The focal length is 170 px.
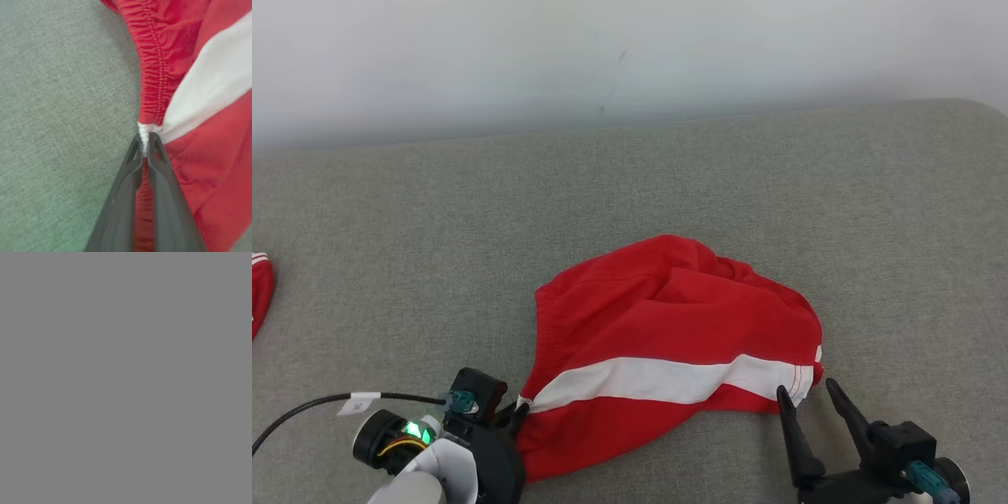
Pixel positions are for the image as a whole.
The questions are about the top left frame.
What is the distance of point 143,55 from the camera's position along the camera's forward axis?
0.361ft

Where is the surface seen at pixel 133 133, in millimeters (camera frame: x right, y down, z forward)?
(5, 5, 107)

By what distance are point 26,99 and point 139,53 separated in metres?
0.080

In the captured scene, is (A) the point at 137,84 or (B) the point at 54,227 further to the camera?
(A) the point at 137,84

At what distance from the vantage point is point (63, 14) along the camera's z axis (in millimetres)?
142

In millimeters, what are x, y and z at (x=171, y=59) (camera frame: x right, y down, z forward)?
(30, -43, 108)

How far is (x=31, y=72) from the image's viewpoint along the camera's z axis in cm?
12.5

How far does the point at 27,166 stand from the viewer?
0.105m

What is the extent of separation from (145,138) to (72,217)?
0.200ft

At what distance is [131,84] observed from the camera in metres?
0.117

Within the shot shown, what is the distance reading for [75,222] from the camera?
95 millimetres

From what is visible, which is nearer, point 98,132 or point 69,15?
point 98,132

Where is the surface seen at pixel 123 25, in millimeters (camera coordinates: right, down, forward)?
(-2, -78, 134)

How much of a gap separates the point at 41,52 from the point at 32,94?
1.33 inches

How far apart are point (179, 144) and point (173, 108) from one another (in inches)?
0.87

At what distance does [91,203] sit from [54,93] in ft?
0.246

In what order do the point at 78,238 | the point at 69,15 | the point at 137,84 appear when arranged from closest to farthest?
the point at 78,238 < the point at 137,84 < the point at 69,15

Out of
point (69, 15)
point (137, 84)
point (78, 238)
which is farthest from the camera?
point (69, 15)

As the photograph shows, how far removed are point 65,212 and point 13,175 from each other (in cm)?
3.9

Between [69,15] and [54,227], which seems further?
[69,15]

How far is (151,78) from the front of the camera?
0.107 metres

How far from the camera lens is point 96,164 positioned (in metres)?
0.103

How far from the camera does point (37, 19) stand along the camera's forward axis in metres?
0.142
